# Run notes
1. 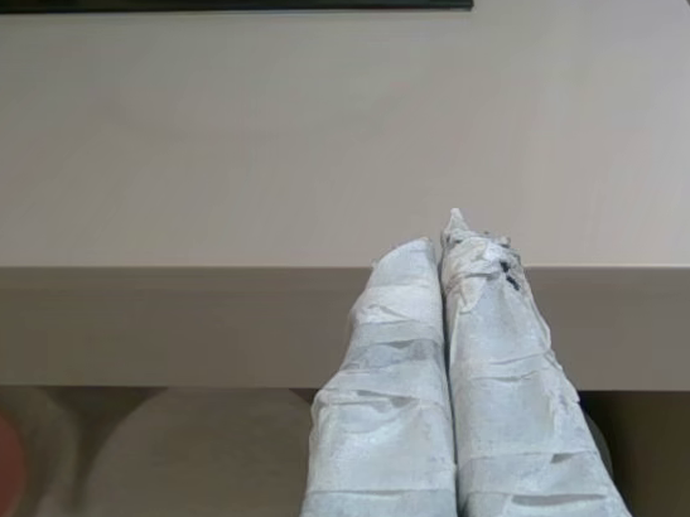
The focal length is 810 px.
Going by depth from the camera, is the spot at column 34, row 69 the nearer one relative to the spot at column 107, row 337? No
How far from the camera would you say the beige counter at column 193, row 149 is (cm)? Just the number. 45.8
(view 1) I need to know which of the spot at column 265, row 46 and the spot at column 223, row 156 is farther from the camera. spot at column 265, row 46
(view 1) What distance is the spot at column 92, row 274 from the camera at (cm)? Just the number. 39.2
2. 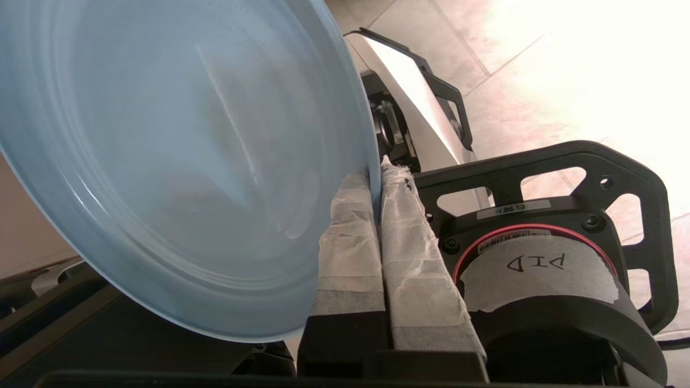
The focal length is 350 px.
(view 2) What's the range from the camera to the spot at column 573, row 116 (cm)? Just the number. 97.1
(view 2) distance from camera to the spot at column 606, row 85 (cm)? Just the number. 91.6
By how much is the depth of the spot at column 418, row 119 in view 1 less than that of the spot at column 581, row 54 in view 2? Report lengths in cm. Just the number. 42.8
